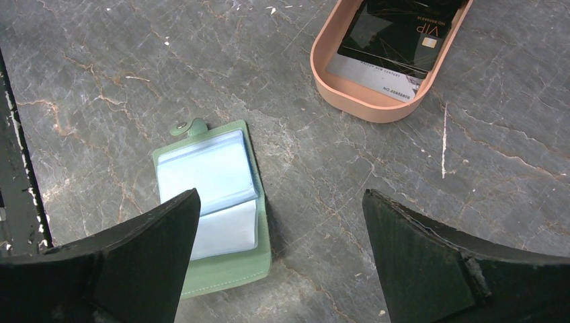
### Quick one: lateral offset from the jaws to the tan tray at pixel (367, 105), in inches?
2.6 in right

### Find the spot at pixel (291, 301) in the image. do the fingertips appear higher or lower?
higher

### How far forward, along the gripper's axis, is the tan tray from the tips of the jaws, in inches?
3.8 in

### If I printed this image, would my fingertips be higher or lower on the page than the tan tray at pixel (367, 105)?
lower

